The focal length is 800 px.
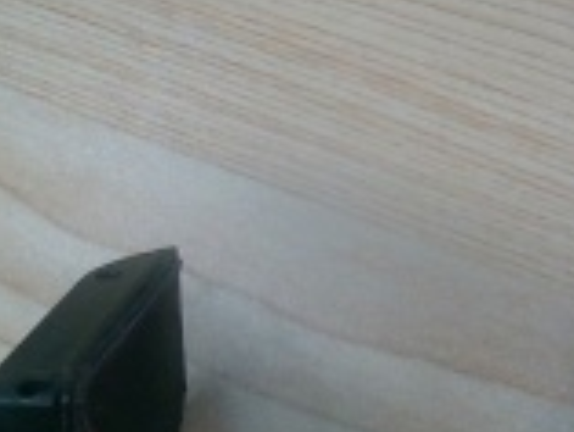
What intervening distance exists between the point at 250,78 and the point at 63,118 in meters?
0.032

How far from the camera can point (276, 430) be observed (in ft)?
0.344

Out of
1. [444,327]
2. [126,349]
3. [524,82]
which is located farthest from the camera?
[524,82]

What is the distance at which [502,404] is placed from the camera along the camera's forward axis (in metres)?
0.104

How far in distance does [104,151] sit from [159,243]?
0.067 feet

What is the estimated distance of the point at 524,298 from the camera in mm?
113

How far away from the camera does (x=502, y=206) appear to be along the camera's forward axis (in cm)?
12.2

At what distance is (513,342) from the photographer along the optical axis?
0.109 metres

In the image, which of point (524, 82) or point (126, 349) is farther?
point (524, 82)

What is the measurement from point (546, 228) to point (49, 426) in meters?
0.082

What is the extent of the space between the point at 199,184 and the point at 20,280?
3.0 centimetres

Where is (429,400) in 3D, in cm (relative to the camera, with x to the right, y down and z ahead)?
(2.0, 2.5, 10.6)

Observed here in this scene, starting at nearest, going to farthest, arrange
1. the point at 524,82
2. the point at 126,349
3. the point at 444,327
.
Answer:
the point at 126,349 < the point at 444,327 < the point at 524,82

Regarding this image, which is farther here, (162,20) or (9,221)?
(162,20)

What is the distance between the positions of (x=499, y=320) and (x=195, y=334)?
0.043 metres

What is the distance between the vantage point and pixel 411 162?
12.7 centimetres

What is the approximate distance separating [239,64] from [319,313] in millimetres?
50

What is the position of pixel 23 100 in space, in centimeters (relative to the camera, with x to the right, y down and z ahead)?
(-4.4, -1.9, 14.0)

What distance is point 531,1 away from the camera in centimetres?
14.5

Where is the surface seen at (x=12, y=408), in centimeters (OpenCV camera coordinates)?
(-2.1, 1.5, 6.3)

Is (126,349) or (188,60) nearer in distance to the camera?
(126,349)

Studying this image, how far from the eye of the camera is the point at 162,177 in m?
0.129

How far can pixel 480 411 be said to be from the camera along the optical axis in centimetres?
10.4
